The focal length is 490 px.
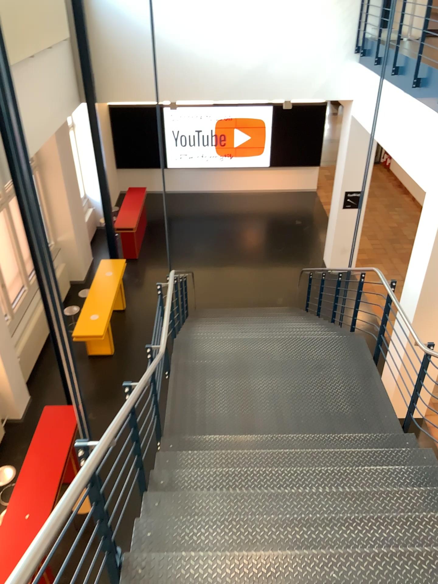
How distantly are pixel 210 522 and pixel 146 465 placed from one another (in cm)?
78

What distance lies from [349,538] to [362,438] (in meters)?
1.56

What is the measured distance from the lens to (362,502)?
3.02 meters

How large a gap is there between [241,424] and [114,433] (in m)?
2.54

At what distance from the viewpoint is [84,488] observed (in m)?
1.88

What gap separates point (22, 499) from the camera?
5.09 ft

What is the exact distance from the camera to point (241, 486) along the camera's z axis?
10.8ft

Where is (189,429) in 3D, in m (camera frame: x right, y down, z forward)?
(-0.25, 1.26, 4.27)

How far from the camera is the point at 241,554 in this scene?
2.49 meters

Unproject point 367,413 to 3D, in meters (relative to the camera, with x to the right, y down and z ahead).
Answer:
(1.38, 1.18, 4.50)

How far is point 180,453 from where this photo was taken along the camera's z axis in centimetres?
380

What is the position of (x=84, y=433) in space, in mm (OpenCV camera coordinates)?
(-565, 624, 2059)

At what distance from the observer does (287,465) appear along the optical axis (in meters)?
3.60

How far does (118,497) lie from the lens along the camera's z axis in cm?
253

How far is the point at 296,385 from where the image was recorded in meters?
4.93
